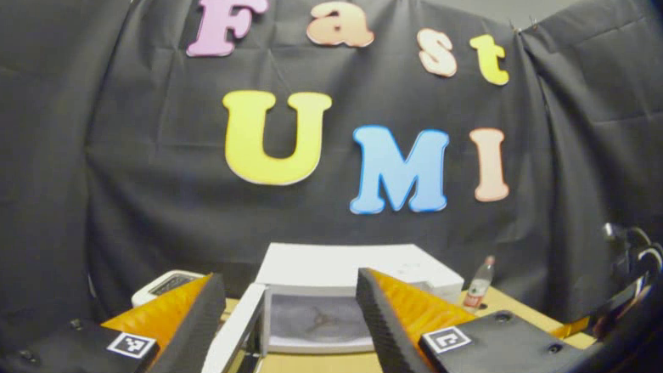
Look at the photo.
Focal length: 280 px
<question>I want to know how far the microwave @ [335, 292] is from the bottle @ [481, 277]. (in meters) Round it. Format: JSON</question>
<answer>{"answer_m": 0.51}</answer>
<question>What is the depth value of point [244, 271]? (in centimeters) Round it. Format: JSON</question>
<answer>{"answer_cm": 80}</answer>
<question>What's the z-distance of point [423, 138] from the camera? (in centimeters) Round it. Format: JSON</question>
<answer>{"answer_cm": 90}</answer>
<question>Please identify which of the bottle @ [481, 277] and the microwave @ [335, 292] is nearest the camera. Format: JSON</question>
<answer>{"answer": "microwave"}</answer>
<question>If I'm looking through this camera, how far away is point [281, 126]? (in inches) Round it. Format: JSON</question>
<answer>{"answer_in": 32}</answer>
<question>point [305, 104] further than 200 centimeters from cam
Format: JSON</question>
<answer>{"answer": false}</answer>
